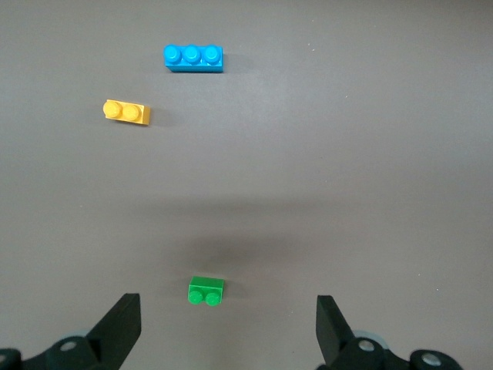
how much further forward from the jaw tips to the block at (x=192, y=58)
Tell me briefly.
Answer: The block at (x=192, y=58) is 32.8 cm ahead.
How far is the green brick at (x=204, y=289) from where the picture was taken? Tell me briefly.
Answer: Estimated at 56.0 cm.
If the end effector should aim straight at the block at (x=192, y=58), what in-plane move is needed? Tell me briefly.
Answer: Adjust 7.9 cm to the left and 24.0 cm up.
